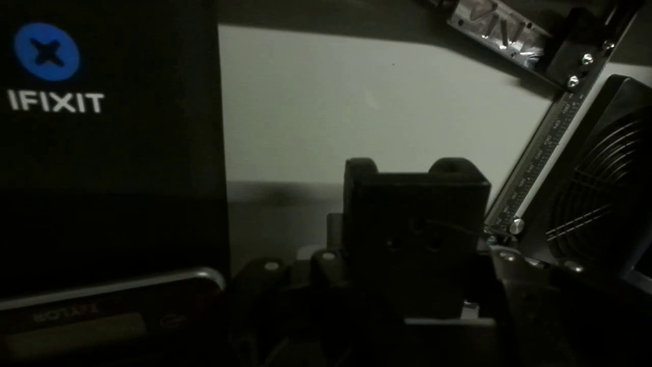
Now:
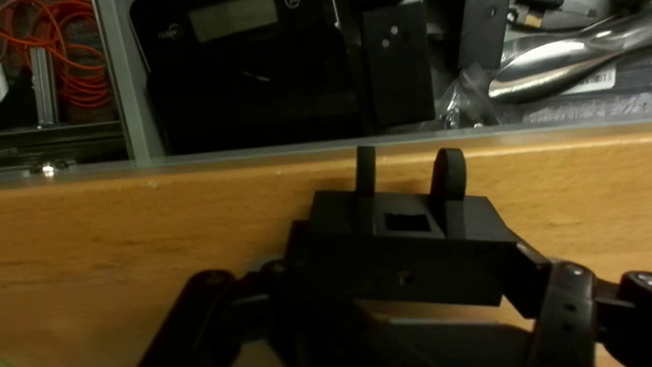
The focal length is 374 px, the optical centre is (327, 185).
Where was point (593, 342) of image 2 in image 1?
on the gripper
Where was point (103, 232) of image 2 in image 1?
out of view
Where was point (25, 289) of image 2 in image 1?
out of view
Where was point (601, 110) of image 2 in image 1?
out of view
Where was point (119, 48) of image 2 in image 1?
out of view
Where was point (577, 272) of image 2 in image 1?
on the gripper
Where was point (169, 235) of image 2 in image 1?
out of view
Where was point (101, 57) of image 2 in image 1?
out of view
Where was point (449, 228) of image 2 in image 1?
moved
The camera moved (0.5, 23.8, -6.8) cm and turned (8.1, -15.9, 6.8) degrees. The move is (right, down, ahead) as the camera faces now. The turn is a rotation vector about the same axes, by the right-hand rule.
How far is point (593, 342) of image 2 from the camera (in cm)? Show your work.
Same point in image 1: it moves with the camera, so can't triangulate
Depth ≈ 8.2 cm
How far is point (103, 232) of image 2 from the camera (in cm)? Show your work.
Same point in image 1: out of view, so can't triangulate
Depth ≈ 19.6 cm
